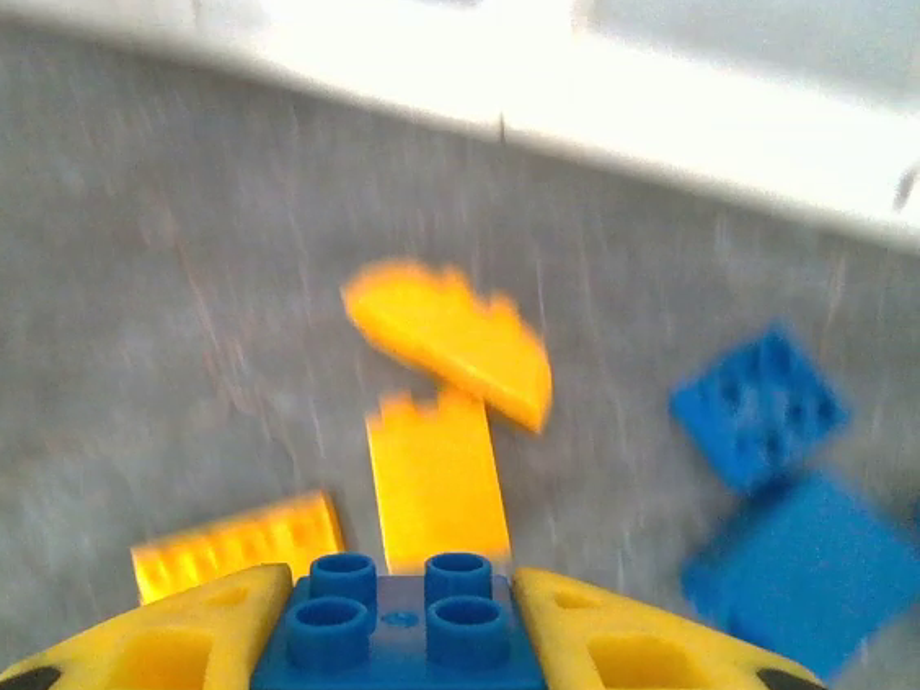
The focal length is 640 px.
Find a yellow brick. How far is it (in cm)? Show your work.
Location: (439, 499)
Opposite edges: (375, 489), (495, 472)
Apparent span = √((495 − 375)² + (489 − 472)²) = 121 px
True span ≈ 3.1 cm
Depth = focal length × true span ÷ apparent span = 640 × 3.1 ÷ 121 = 16.4 cm
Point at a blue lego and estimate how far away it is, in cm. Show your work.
Location: (400, 674)
Opposite edges: (263, 654), (534, 654)
Apparent span = 534 − 263 = 271 px
True span ≈ 2.9 cm
Depth = focal length × true span ÷ apparent span = 640 × 2.9 ÷ 271 = 6.8 cm
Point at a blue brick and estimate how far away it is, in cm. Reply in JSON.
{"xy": [806, 573], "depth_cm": 14.6}
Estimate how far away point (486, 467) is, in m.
0.164
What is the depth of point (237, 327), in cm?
21.9
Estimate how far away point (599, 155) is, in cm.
21.0
